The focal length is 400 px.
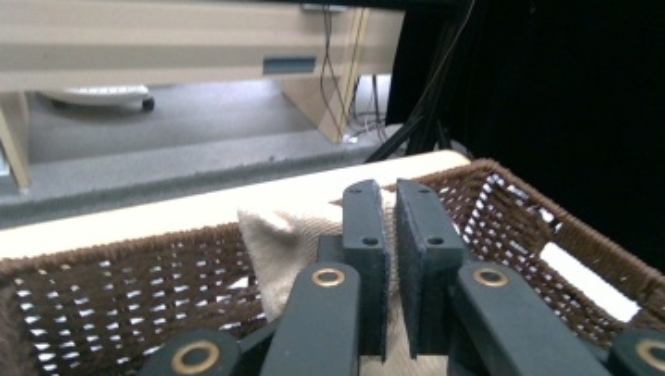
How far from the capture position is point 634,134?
1121 millimetres

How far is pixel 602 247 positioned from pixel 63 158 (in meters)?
1.678

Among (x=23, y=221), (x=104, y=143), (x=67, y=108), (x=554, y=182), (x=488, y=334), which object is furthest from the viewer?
(x=67, y=108)

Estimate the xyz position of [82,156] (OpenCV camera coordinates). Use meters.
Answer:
(-0.921, -0.116, 1.505)

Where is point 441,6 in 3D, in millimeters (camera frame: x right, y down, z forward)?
(368, -611, 1340)

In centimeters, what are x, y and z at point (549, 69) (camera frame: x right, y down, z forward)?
(71.8, -39.3, 130.4)

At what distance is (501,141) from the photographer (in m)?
1.502

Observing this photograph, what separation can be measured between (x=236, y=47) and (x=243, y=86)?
849mm

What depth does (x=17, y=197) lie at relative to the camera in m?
1.289

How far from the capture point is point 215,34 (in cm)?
133.3

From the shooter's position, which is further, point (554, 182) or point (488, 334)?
point (554, 182)

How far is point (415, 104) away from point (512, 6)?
490 mm

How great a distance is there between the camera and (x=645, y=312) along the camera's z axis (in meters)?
0.285

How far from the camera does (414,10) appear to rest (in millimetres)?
1309

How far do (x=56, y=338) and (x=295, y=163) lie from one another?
145.8 centimetres

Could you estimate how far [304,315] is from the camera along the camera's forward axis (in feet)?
0.201

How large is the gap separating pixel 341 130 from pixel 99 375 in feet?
5.398

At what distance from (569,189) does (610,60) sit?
415mm

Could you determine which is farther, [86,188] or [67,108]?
[67,108]

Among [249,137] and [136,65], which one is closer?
[136,65]

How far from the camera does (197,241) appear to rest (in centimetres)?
25.3

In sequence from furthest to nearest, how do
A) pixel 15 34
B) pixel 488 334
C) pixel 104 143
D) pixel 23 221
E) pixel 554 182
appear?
pixel 104 143 > pixel 554 182 > pixel 23 221 > pixel 15 34 > pixel 488 334

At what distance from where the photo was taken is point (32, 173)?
54.67 inches
